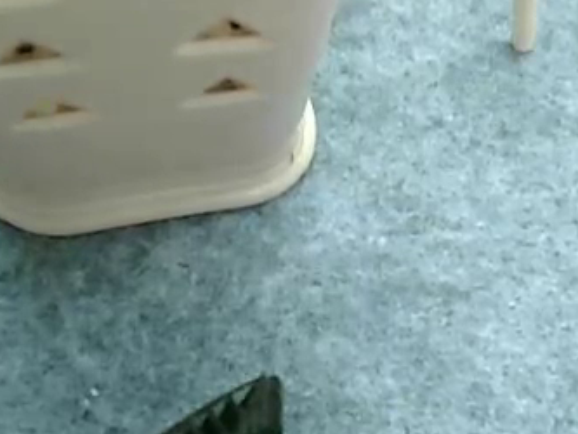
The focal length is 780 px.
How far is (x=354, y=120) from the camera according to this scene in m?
0.182

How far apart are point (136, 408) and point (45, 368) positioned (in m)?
0.019

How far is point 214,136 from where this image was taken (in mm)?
148

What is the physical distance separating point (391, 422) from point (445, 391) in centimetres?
1.3

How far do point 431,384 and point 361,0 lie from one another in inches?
3.69

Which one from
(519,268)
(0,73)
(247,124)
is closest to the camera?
(0,73)

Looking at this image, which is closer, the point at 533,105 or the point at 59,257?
the point at 59,257

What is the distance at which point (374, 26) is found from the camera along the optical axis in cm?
19.1

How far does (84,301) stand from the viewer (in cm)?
16.1

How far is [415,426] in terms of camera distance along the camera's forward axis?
15.9cm

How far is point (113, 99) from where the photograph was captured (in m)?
0.129

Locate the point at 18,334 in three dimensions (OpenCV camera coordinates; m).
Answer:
(-0.053, 0.023, 0.157)

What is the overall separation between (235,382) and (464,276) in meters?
0.055

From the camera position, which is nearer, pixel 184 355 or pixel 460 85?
pixel 184 355

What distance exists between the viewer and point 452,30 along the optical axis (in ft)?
0.633

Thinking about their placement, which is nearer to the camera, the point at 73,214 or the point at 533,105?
the point at 73,214

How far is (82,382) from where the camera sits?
0.155 m

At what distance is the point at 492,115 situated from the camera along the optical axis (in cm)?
18.6

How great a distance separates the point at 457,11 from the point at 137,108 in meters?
0.097

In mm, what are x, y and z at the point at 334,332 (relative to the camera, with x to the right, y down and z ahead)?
(9, 24, 164)

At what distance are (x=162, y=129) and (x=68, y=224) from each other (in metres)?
0.036

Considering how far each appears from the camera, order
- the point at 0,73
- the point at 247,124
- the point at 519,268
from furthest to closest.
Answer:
the point at 519,268, the point at 247,124, the point at 0,73

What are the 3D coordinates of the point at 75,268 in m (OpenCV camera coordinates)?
(-0.043, 0.011, 0.163)
